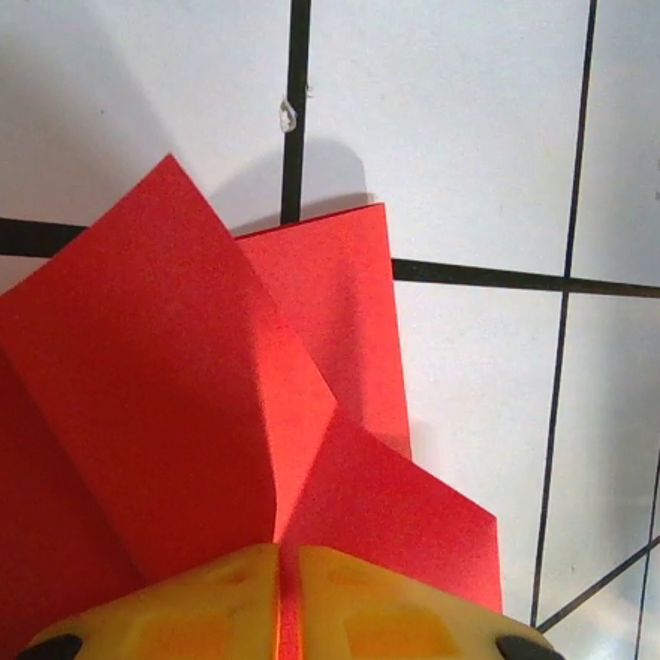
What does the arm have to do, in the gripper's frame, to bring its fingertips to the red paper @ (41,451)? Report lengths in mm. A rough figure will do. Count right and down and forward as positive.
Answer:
[-29, -32, -12]
